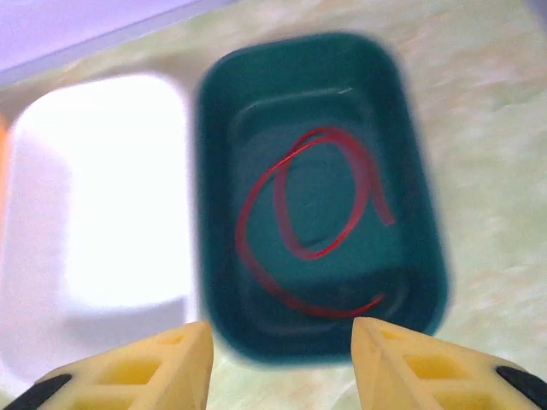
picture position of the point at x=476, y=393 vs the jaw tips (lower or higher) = lower
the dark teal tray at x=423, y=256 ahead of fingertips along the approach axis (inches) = 5.1
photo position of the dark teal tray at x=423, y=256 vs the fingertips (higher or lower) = higher
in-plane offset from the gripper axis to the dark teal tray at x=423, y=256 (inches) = 4.1 to the right; 2.4 down
